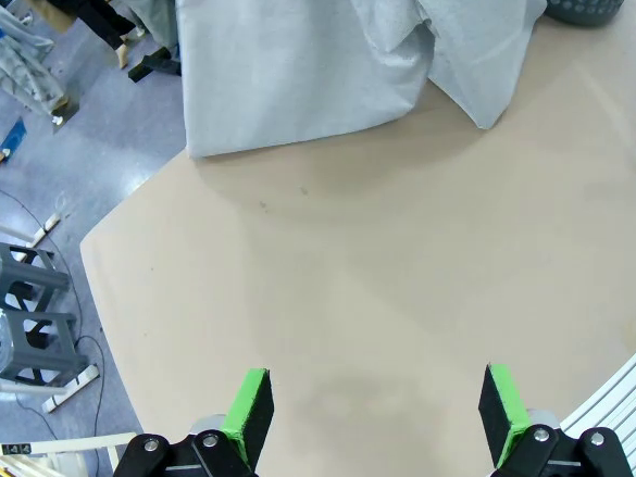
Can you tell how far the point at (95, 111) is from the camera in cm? 205.4 centimeters.
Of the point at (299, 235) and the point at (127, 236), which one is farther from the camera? The point at (127, 236).
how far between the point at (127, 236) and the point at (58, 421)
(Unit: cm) 169.5 centimeters.
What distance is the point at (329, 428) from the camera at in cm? 39.8 centimeters.
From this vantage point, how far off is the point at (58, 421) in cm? 153.5 centimeters.
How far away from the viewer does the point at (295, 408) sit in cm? 41.6 centimeters.
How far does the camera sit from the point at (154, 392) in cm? 47.1 centimeters.
